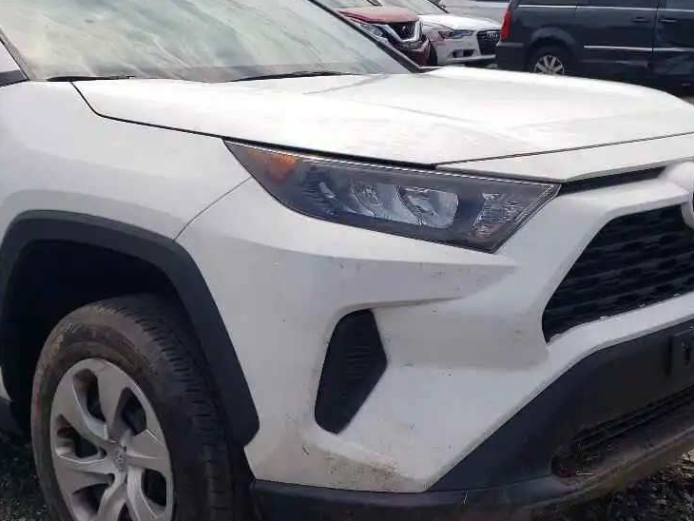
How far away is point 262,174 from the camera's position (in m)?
2.50

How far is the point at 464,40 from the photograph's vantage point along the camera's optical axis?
703 inches

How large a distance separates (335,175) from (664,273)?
0.82m

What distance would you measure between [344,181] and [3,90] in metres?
1.11

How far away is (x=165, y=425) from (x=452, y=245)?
0.76 meters

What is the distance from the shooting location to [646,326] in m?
2.60

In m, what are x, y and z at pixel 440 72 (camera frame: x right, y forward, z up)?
(0.30, 3.87, 0.60)

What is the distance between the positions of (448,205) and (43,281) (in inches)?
46.3

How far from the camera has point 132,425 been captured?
2.76 m

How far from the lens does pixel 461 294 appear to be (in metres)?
2.35

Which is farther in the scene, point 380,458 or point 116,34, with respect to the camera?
point 116,34

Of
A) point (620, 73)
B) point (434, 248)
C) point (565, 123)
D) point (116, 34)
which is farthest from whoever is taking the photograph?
point (620, 73)

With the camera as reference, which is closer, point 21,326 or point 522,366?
point 522,366

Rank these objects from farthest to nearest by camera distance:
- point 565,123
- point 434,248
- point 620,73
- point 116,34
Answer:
1. point 620,73
2. point 116,34
3. point 565,123
4. point 434,248

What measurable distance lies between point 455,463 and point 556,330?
350 millimetres

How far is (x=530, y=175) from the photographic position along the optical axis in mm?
2459

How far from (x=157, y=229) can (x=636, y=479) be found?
122 centimetres

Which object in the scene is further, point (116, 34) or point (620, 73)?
point (620, 73)

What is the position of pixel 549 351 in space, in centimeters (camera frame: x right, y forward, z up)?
(41, 242, -19)

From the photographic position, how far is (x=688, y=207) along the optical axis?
2.71 metres

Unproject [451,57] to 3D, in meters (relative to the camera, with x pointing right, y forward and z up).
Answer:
(1.49, 17.47, 2.94)

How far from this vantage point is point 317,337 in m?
2.38

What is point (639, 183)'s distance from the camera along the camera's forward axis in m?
2.67
